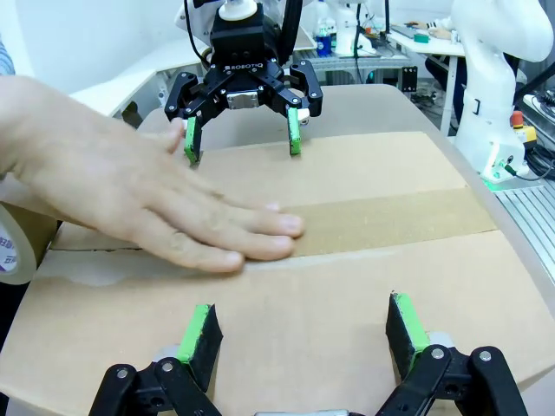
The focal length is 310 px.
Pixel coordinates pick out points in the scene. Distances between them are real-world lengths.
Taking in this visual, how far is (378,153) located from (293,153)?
7.4cm

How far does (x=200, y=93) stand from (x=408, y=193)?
202 mm

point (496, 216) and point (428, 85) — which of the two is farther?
point (428, 85)

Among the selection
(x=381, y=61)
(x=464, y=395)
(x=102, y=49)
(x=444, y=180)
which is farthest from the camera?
(x=102, y=49)

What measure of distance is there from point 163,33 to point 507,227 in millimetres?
3117

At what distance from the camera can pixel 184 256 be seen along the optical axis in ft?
0.579

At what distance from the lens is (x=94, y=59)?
1.803 meters

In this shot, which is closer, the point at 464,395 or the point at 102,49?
the point at 464,395

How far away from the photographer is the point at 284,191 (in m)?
0.237

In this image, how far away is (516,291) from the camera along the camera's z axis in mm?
137

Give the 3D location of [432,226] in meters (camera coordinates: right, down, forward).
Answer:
(0.094, 0.002, 0.183)

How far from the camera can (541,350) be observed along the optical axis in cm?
10.7

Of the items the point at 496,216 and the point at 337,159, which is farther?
the point at 496,216

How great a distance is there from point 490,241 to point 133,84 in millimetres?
1155

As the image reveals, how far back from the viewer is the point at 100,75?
1.902 m

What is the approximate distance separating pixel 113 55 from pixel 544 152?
2.759 metres

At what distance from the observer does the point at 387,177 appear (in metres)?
0.230

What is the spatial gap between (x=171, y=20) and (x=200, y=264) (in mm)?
3044

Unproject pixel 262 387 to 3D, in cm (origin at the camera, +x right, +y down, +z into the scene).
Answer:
(-1.0, 7.3, 12.6)

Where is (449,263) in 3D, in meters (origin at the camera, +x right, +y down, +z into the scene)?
(0.094, 0.023, 0.160)

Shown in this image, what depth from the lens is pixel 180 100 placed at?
0.269 m

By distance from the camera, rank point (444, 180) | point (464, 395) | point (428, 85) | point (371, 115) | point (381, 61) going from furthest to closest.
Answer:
1. point (428, 85)
2. point (381, 61)
3. point (371, 115)
4. point (444, 180)
5. point (464, 395)

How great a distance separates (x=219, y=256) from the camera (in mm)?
181
